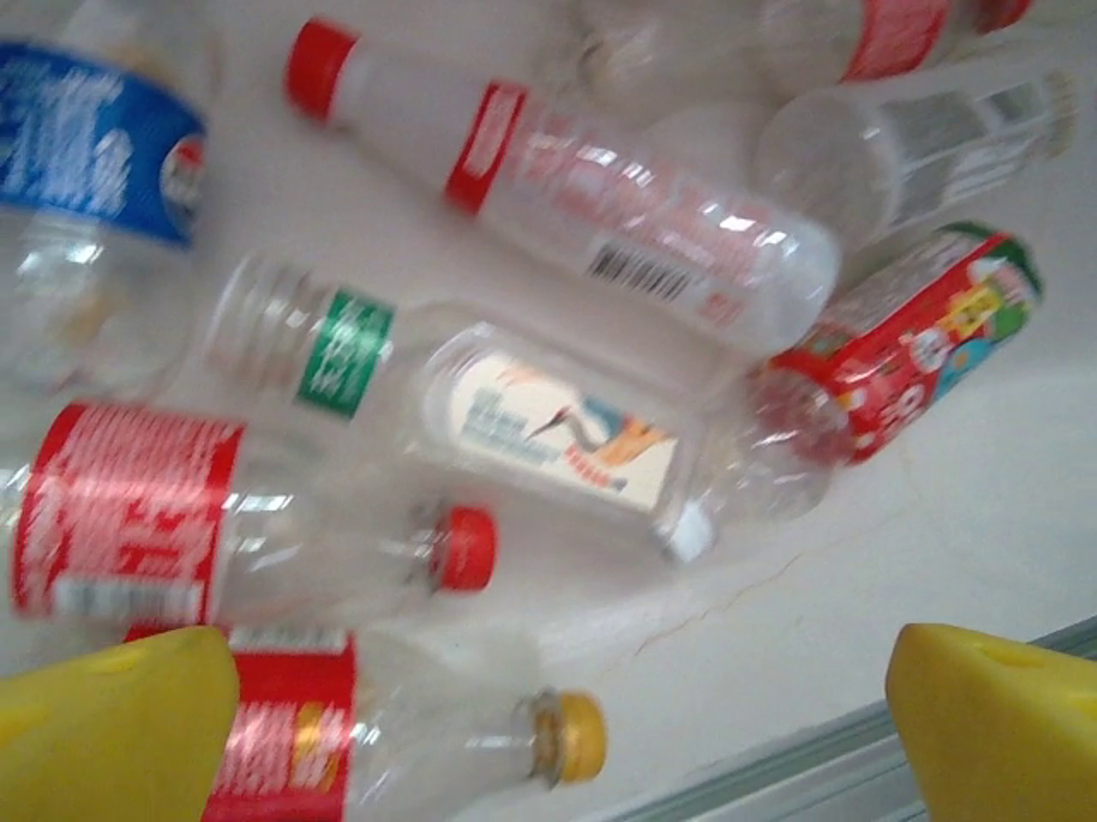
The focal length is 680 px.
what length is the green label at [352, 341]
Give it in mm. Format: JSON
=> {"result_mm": 36}
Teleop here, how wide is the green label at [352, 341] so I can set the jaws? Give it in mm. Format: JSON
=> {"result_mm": 18}
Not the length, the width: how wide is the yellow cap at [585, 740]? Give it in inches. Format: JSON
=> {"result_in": 0.6}
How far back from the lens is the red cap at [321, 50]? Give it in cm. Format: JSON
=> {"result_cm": 21.6}
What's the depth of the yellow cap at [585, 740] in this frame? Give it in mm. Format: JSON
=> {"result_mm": 231}
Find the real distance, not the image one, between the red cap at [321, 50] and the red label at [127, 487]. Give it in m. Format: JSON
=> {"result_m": 0.148}
